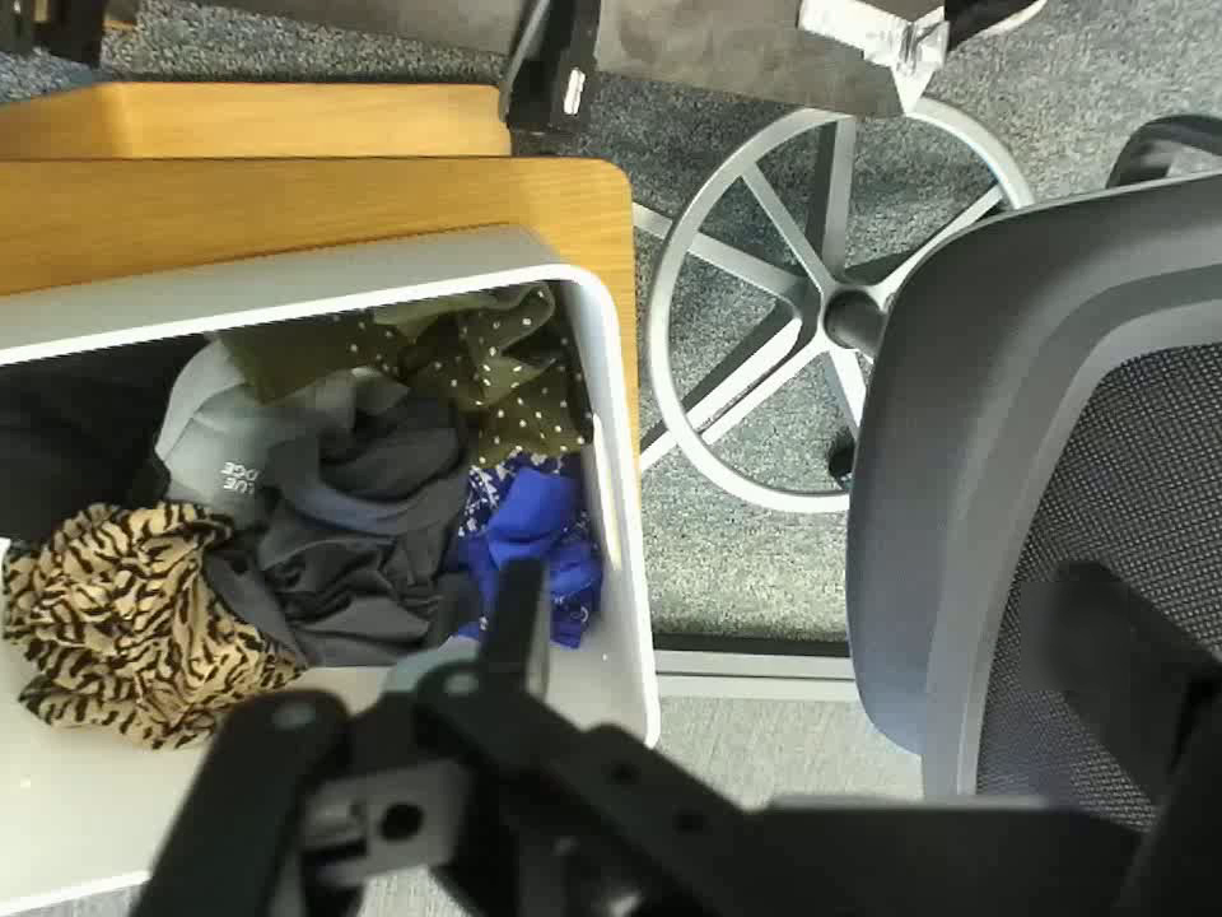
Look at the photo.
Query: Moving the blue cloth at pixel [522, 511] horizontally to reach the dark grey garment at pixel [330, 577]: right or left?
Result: Left
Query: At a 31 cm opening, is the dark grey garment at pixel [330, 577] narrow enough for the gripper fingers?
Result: Yep
